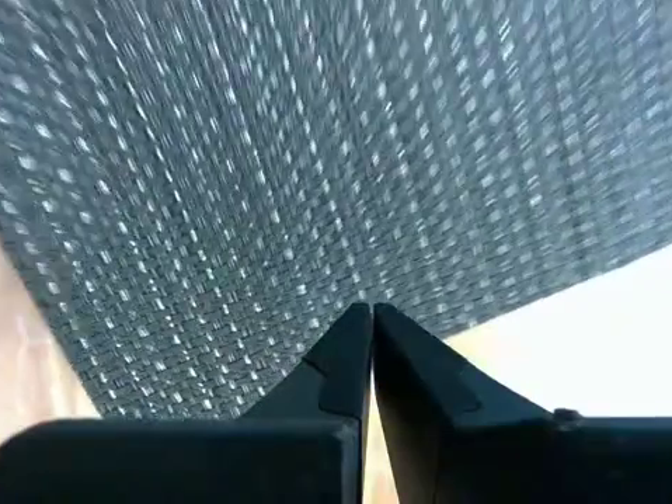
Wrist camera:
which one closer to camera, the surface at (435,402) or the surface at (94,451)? surface at (94,451)
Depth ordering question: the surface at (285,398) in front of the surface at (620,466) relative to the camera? no
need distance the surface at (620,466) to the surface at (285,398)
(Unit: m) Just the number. 0.041
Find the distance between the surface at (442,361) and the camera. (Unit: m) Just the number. 0.074
